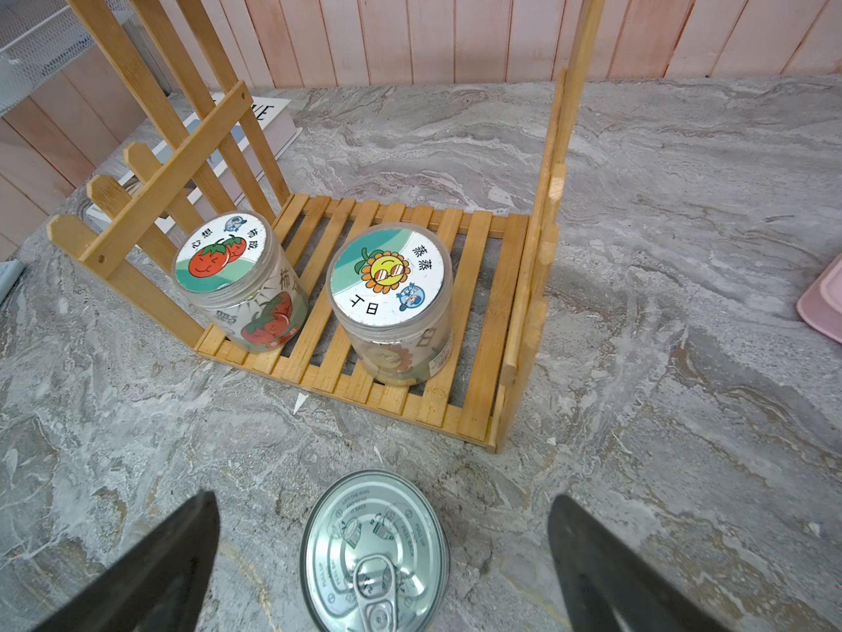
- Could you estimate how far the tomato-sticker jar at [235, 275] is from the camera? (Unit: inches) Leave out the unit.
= 10.1
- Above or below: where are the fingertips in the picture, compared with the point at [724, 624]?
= above
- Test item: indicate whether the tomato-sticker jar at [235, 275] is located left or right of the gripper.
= left
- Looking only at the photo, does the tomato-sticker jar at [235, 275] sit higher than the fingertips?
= yes
